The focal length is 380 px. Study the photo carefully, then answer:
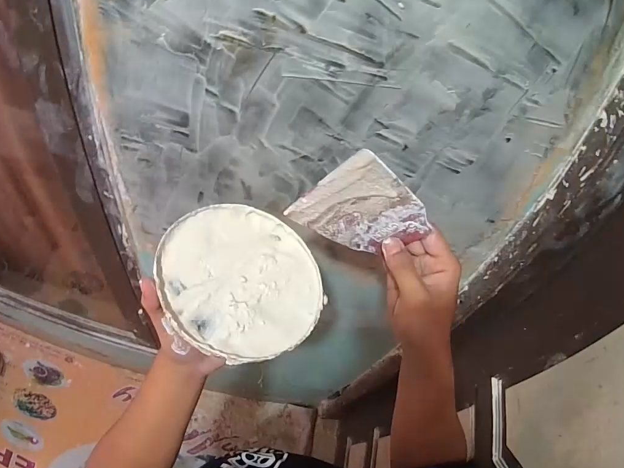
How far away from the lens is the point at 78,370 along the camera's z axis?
1385 mm

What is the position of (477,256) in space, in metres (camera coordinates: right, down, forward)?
(0.260, 0.038, 0.547)

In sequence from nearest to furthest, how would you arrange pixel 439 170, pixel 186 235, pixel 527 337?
pixel 186 235 → pixel 439 170 → pixel 527 337

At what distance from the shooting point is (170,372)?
343 mm

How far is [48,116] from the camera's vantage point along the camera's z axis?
1.295 feet

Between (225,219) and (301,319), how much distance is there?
12.0 cm

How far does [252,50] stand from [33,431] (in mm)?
1702

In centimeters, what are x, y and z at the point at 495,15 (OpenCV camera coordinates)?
(17.6, -18.7, 27.0)

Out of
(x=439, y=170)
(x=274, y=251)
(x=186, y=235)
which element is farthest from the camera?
(x=439, y=170)

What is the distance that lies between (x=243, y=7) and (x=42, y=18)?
0.762ft

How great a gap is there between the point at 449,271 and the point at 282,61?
249mm

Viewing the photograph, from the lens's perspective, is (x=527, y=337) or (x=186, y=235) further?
(x=527, y=337)

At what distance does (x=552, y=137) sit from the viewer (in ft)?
1.199

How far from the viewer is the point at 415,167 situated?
426mm

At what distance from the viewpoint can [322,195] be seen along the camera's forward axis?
327 millimetres

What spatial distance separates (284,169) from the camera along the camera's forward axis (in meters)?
0.442

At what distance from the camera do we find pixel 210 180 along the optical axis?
0.469 m

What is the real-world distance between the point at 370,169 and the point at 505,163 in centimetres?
22.7

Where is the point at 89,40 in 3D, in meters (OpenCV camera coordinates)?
(-0.225, -0.202, 0.304)

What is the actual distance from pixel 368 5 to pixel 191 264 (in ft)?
0.905

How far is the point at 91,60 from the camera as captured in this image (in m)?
0.323
